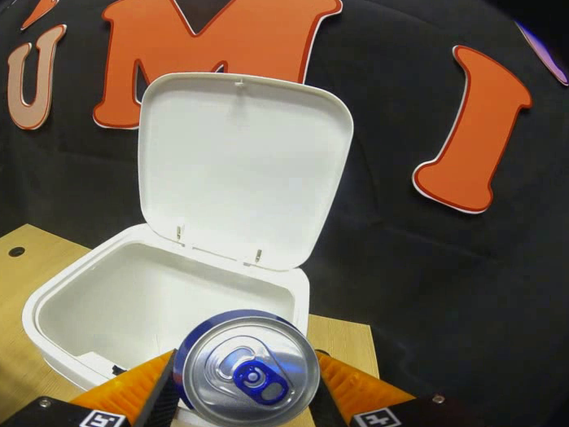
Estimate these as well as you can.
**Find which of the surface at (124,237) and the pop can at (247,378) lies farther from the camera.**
Of the surface at (124,237) and the pop can at (247,378), the one with the larger depth is the surface at (124,237).

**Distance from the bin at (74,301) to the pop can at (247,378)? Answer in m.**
The distance of the pop can at (247,378) from the bin at (74,301) is about 0.18 metres.

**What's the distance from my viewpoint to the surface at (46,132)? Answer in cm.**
The estimated depth of the surface at (46,132) from the camera is 35 centimetres.

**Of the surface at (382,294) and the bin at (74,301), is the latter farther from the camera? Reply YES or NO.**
NO.

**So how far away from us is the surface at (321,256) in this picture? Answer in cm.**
The surface at (321,256) is at a depth of 45 centimetres.

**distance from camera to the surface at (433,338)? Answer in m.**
The range from the camera to the surface at (433,338) is 0.46 metres.

